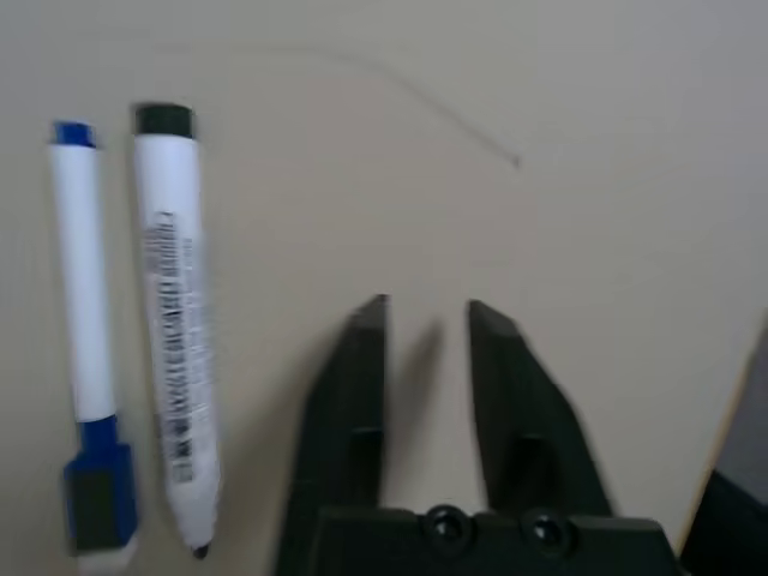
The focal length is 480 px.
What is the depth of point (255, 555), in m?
0.14
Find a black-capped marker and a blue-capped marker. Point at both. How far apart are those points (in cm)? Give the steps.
Black-capped marker: at (175, 325), depth ≈ 12.4 cm
Blue-capped marker: at (85, 347), depth ≈ 12.1 cm
Gap across the image ≈ 2.3 cm
Depth gap = 12.4 − 12.1 = 0.3 cm
Straight-line distance = √(gap across the image² + depth gap²) = √(2.3² + 0.3²) = 2.3 cm
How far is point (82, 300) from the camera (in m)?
0.12
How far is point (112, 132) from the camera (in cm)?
11.8
